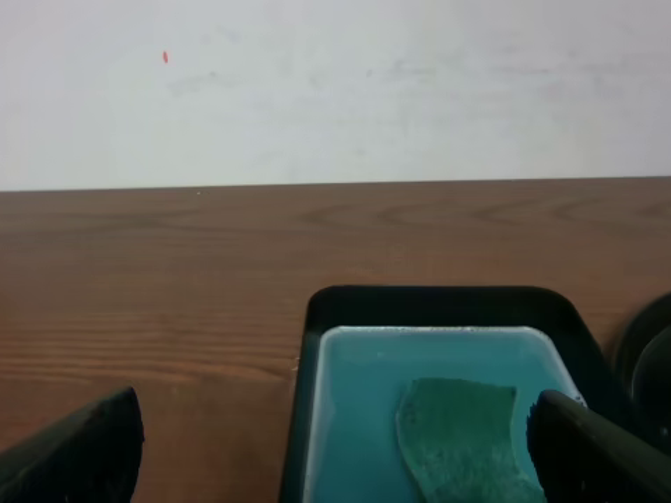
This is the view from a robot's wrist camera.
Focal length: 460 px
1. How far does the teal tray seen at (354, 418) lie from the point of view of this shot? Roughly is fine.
Approx. 28 cm
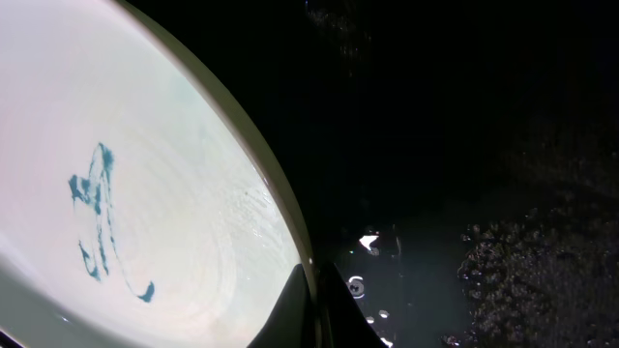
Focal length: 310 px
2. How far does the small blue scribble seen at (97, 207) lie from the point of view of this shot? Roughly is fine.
Approx. 12 cm
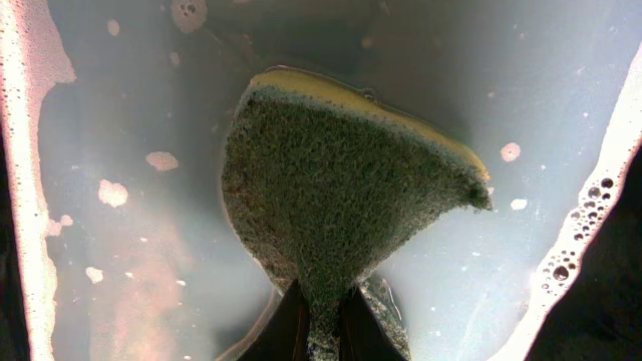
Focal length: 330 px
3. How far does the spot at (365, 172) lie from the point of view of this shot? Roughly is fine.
Approx. 8 cm
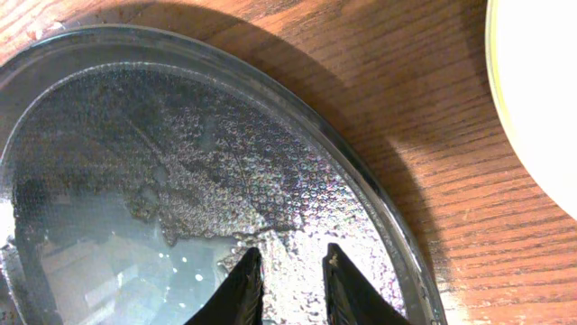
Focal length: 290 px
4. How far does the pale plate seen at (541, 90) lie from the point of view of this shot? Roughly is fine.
Approx. 10 cm
